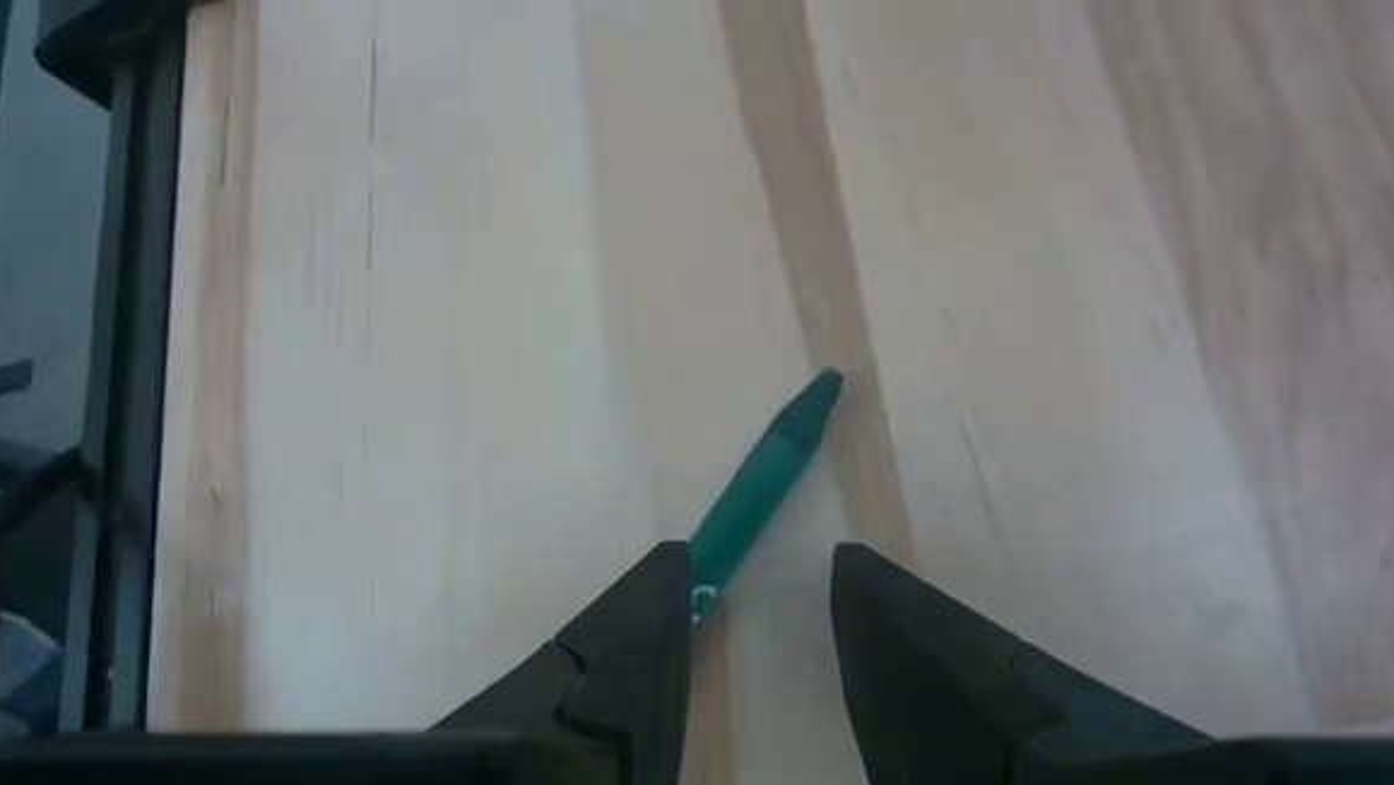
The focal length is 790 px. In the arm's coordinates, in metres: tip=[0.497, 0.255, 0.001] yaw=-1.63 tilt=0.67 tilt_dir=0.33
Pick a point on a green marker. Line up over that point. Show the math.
Green marker: pixel (757, 492)
Going straight down, the gripper lands at: (773, 576)
Error right in the image ≈ -0.001 m
Error up in the image ≈ 0.012 m
Image right, in the arm's axes = (cos(yaw), sin(yaw)) = (cos(-1.63), sin(-1.63)) = (-0.059, -0.998)
Image up, in the arm's axes = (-sin(yaw), cos(yaw)) = (0.998, -0.059)
Move = error right · image right + error up · image up = -0.001 · (-0.059, -0.998) + 0.012 · (0.998, -0.059) = (0.012, 0.000) m
Goal = tip + move = (0.497, 0.255) + (0.012, 0.000) = (0.509, 0.255) m
Distance to move = √(0.012² + 0.000²) = 0.012 m
Lined up to begin with (within 0.02 m)? 0.012 < 0.02, so yes
